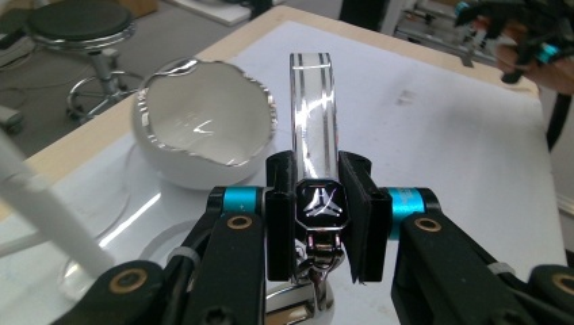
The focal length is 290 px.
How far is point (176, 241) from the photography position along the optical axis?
276 mm

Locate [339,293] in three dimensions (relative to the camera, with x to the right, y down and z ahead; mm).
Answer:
(47, 116, 256)

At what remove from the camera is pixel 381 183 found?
0.352 m

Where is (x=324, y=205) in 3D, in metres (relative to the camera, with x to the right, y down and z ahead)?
(0.012, 0.013, 0.090)

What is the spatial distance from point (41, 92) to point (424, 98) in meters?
1.779

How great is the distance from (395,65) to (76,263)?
58.0 cm

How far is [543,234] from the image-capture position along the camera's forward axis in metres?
0.323

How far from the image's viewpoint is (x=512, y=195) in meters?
0.361

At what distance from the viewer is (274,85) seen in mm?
477

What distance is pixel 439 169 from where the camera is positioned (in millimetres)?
378

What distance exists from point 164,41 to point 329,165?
7.055 feet

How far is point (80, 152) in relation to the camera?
0.349 meters

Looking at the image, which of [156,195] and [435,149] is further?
[435,149]

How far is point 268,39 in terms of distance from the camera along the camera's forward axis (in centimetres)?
59.1

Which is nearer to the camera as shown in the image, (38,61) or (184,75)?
(184,75)

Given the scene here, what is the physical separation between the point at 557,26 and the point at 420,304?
1.391 feet

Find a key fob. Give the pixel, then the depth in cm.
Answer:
(312, 168), 9.8 cm
